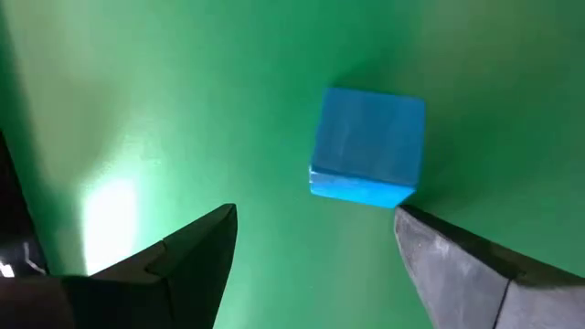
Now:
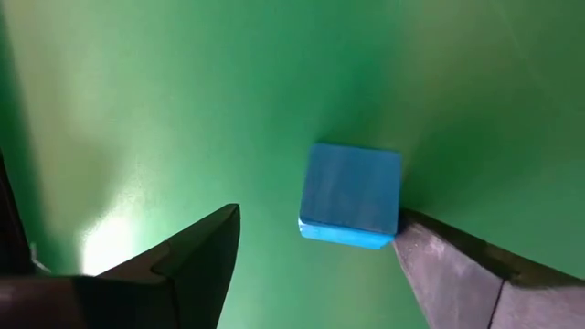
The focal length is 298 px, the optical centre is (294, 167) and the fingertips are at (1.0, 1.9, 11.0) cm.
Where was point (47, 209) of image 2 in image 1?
[39, 155]
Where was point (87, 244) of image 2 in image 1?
[86, 198]
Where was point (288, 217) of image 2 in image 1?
[296, 170]
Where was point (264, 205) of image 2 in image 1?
[272, 156]
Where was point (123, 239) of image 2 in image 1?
[125, 195]
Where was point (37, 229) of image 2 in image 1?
[31, 179]
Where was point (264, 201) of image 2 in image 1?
[274, 149]
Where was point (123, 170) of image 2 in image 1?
[123, 117]
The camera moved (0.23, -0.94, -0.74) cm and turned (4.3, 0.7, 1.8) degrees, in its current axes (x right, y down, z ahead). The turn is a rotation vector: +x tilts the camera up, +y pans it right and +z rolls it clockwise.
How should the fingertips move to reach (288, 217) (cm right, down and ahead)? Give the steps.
In image 1: (296, 170)
Lens distortion: small
With the camera's turn undone = (296, 170) rotated by (-4.3, -0.7, -1.8) degrees = (293, 192)
Disparity in y = 192 - 217 = -25 px
Pixels from centre = 192 - 167 = 25 px
Depth = (focal length * move down - pixels from centre * move ahead) / disparity = (298 * (-0.94) - 25 * (-0.74)) / (-25) = (-280.12 - (-18.5)) / (-25) = -261.62 / (-25) = 10.5 cm
Right of the camera = (x - centre x) * depth / focal length = (288 - 294) * 10.5 / 298 = -0.2 cm
Down from the camera = (y - centre y) * depth / focal length = (217 - 167) * 10.5 / 298 = 1.8 cm
From the fingertips = (right, down, depth) - fingertips = (-0.2, 1.8, 10.5) - (1.0, 1.9, 11.0) = (-1.2, -0.1, -0.5) cm
Between the fingers? yes
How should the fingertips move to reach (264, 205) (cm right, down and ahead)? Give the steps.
In image 1: (272, 156)
Lens distortion: small
With the camera's turn undone = (272, 156) rotated by (-4.3, -0.7, -1.8) degrees = (268, 179)
Disparity in y = 179 - 205 = -26 px
Pixels from centre = 179 - 167 = 12 px
Depth = (focal length * move down - pixels from centre * move ahead) / disparity = (298 * (-0.94) - 12 * (-0.74)) / (-26) = (-280.12 - (-8.88)) / (-26) = -271.24 / (-26) = 10.4 cm
Right of the camera = (x - centre x) * depth / focal length = (264 - 294) * 10.4 / 298 = -1.0 cm
Down from the camera = (y - centre y) * depth / focal length = (205 - 167) * 10.4 / 298 = 1.3 cm
From the fingertips = (right, down, depth) - fingertips = (-1.0, 1.3, 10.4) - (1.0, 1.9, 11.0) = (-2.0, -0.6, -0.6) cm
Between the fingers? maybe
